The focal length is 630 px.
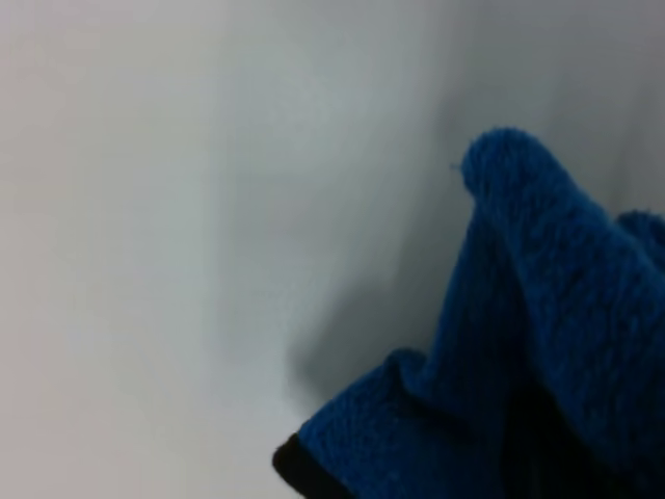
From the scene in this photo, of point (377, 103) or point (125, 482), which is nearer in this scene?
point (377, 103)

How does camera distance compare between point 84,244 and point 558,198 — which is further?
point 84,244

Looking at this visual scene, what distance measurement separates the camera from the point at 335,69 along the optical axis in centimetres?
13.4

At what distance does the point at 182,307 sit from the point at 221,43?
6.1 centimetres

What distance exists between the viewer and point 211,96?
0.14m

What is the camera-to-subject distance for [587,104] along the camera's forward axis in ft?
0.45

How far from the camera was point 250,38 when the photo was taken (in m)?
0.13

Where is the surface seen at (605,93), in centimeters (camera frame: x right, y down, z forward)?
(6.0, -3.5, 13.8)

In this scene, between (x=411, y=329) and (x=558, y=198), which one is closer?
(x=558, y=198)

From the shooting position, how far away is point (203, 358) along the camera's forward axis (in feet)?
0.51

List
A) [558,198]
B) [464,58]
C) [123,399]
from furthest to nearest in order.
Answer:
[123,399] > [464,58] > [558,198]

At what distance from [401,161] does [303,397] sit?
0.210 feet

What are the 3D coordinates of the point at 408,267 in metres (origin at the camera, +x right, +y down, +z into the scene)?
(0.019, 0.003, 0.149)

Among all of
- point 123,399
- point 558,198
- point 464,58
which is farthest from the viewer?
point 123,399

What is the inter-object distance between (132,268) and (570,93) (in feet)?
0.35

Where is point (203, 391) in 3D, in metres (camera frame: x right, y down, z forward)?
(-0.031, 0.034, 0.158)

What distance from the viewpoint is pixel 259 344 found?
0.15 meters

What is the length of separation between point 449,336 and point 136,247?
0.242 ft

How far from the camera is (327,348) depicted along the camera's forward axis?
156mm

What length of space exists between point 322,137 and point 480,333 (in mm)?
53

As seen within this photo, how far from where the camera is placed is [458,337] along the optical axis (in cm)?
12.8

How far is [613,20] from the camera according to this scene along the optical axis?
0.13m

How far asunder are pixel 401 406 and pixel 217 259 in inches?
2.10
